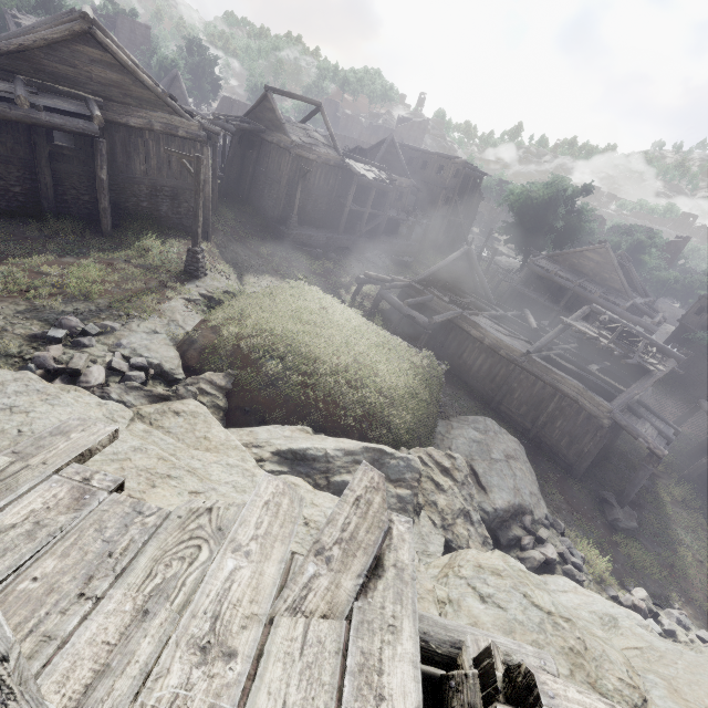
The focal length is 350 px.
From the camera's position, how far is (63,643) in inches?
73.9

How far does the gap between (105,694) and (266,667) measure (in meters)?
0.78

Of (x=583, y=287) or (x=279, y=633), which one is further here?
(x=583, y=287)

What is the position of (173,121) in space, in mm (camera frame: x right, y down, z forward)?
(-8894, -11450, 17406)

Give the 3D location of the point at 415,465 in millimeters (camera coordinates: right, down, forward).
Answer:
(1794, 3249, 10344)

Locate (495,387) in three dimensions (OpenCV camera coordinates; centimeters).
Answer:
(799, 191, 2005)

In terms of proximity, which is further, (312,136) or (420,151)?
(420,151)

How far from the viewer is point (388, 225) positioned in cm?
3753

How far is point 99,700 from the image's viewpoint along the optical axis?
5.62 ft

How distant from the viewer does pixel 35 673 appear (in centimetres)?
175

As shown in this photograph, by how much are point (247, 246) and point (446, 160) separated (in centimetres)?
2507

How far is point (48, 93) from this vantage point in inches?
569

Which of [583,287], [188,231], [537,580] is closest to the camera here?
[537,580]

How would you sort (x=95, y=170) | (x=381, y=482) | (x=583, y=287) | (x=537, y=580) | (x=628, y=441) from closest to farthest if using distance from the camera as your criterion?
(x=381, y=482) → (x=537, y=580) → (x=95, y=170) → (x=628, y=441) → (x=583, y=287)

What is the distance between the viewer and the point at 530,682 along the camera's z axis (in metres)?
2.02

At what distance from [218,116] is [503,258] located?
47769 mm

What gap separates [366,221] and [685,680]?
3260 centimetres

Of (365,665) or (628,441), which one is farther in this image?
(628,441)

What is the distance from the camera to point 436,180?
1535 inches

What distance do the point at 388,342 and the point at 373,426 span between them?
14.3ft

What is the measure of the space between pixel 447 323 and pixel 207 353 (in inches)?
593

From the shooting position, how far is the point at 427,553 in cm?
940

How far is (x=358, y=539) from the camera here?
2.77m
